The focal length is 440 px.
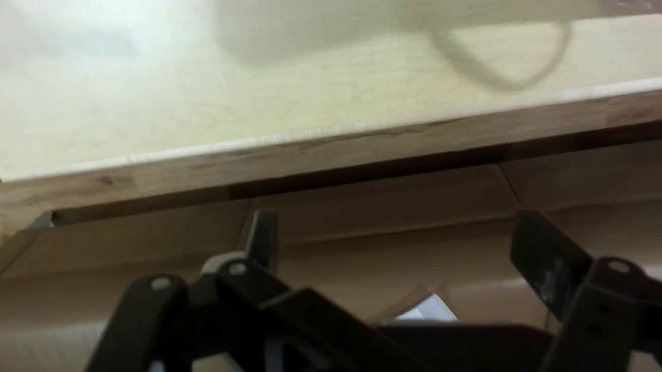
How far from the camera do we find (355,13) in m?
0.509

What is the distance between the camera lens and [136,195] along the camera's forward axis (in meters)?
1.132

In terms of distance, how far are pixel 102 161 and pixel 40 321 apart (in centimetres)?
40.3

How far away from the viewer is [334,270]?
732 millimetres

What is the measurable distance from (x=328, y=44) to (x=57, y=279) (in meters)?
0.763

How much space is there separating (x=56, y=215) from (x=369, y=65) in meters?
1.064

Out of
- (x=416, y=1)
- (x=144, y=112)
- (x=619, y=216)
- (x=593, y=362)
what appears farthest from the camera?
(x=619, y=216)

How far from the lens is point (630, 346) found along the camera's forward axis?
0.084 m

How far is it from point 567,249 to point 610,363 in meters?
0.060

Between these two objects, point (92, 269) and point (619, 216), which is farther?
point (92, 269)

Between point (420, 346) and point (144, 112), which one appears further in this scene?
point (144, 112)

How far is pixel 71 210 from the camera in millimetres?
1175

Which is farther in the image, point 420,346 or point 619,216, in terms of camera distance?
point 619,216

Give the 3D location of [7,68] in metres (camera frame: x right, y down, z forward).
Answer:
(-0.427, -0.156, 0.560)

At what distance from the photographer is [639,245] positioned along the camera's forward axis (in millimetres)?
677

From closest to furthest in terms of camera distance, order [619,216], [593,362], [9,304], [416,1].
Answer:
[593,362] < [416,1] < [619,216] < [9,304]

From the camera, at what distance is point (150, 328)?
0.089m

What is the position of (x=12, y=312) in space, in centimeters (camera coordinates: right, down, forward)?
(-62.0, 24.7, 83.0)

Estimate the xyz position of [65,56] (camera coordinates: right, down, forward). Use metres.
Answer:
(-0.342, -0.167, 0.550)

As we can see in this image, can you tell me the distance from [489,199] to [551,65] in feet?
1.085

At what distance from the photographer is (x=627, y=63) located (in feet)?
1.732

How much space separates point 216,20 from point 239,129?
0.473 ft

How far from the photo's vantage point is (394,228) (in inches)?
31.22
